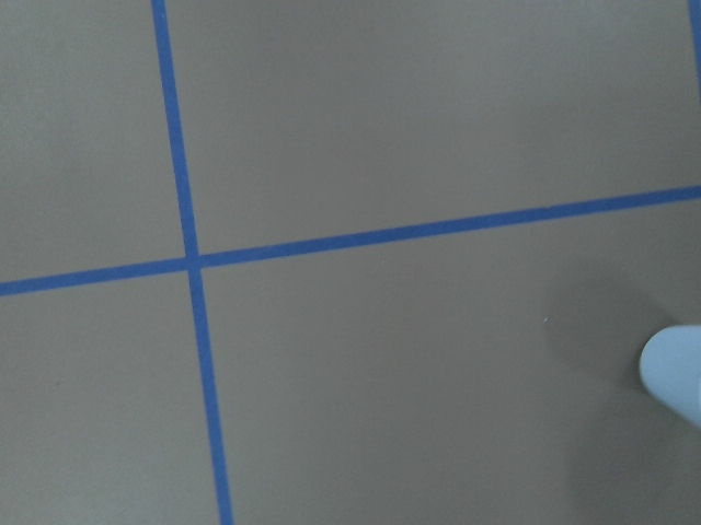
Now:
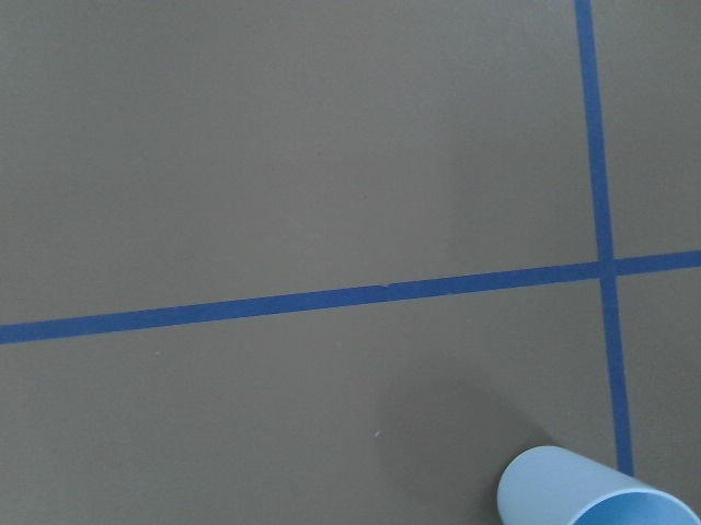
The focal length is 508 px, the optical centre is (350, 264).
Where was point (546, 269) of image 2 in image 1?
[670, 191]
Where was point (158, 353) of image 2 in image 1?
[382, 262]
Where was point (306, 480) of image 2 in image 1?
[493, 355]
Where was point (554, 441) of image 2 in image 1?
[682, 323]
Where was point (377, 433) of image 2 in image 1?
[545, 319]
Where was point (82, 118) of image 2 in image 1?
[323, 94]
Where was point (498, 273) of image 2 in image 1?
[633, 195]
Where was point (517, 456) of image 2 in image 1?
[654, 335]
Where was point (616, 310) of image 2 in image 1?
out of view
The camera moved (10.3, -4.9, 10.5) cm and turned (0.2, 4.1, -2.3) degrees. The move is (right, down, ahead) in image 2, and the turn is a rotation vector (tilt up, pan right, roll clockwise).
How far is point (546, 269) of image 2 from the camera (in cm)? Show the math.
Same point in image 1: (670, 191)
Lens distortion: small
Without the rotation = (670, 191) rotated by (-0.2, -4.1, 2.3) degrees = (624, 207)
Shift in x = 624 − 546 = 78 px
Pixels from centre = 624 − 350 = 274 px
Depth = (focal length × move right − pixels from centre × move ahead) / shift = (508 × 10.3 − 274 × 10.5) / 78 = (5232.4 − 2877) / 78 = 2355.4 / 78 = 30.2 cm
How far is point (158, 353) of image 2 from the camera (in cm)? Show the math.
Same point in image 1: (382, 262)
Lens distortion: small
Without the rotation = (382, 262) rotated by (-0.2, -4.1, 2.3) degrees = (346, 264)
Shift in x = 346 − 158 = 188 px
Pixels from centre = 346 − 350 = -4 px
Depth = (focal length × move right − pixels from centre × move ahead) / shift = (508 × 10.3 − (-4) × 10.5) / 188 = (5232.4 − (-42)) / 188 = 5274.4 / 188 = 28.1 cm
